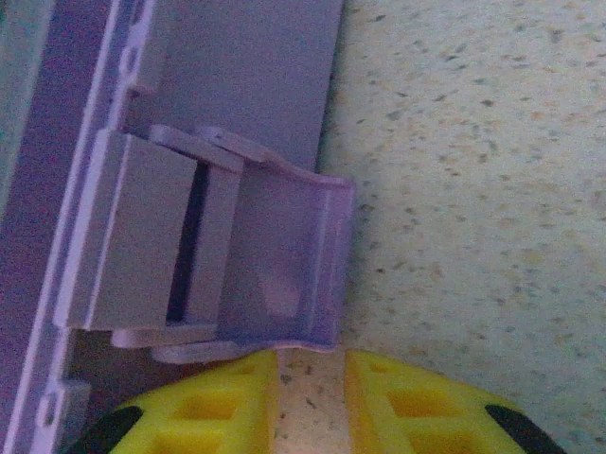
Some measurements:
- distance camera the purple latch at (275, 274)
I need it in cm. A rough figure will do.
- Roughly 10 cm
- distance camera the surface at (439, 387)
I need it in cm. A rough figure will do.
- Roughly 7 cm
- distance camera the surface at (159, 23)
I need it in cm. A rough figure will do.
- Roughly 7 cm
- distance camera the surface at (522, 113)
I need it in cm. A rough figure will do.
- Roughly 10 cm
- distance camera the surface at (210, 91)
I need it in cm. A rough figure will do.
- Roughly 8 cm
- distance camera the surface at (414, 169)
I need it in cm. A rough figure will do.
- Roughly 11 cm
